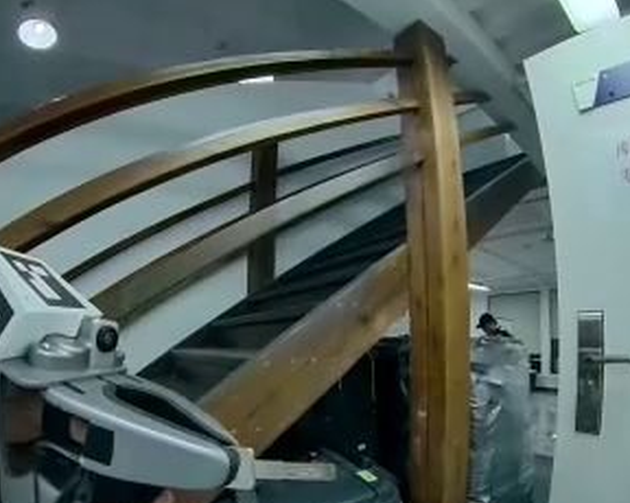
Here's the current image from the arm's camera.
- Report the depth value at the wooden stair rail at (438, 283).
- approximately 103.6 cm
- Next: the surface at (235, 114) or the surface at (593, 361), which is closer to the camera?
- the surface at (593, 361)
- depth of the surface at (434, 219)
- approximately 110.1 cm
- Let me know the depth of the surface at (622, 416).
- approximately 56.3 cm
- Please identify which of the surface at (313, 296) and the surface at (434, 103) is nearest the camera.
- the surface at (434, 103)
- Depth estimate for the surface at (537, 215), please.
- approximately 322.1 cm
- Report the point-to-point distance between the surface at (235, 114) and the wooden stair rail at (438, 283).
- approximately 212.3 cm
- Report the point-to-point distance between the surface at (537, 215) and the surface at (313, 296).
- approximately 303.5 cm
